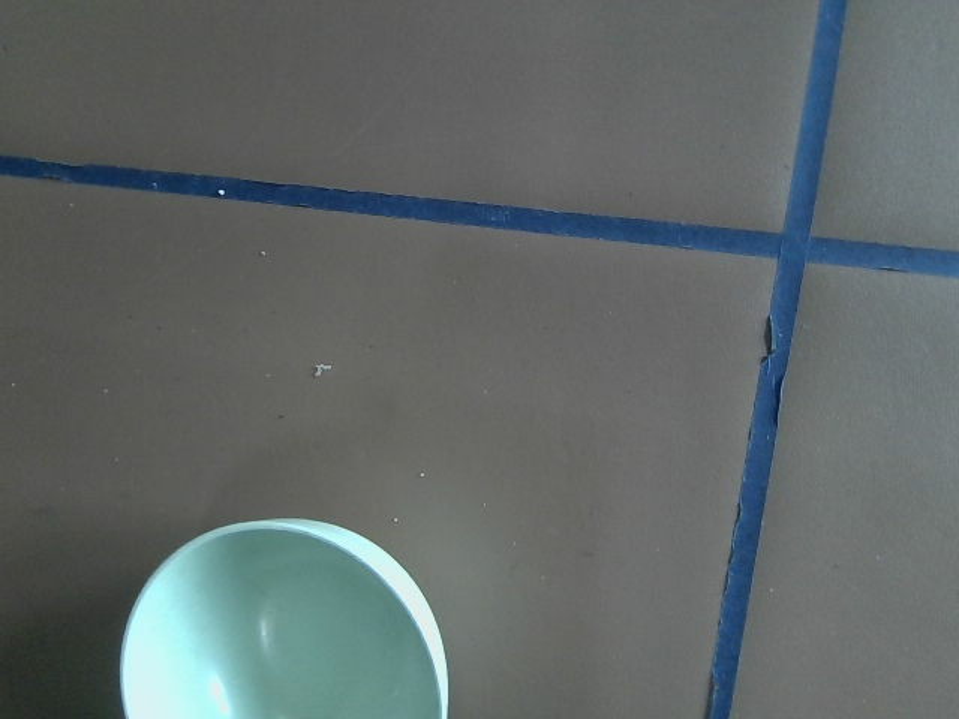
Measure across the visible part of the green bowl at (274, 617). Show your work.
True span ≈ 12.2 cm
Opposite edges: (129, 619), (433, 619)
Span in the image = 433 - 129 = 304 px
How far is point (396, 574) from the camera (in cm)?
27.7
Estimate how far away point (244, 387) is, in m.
0.328
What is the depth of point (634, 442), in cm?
29.5
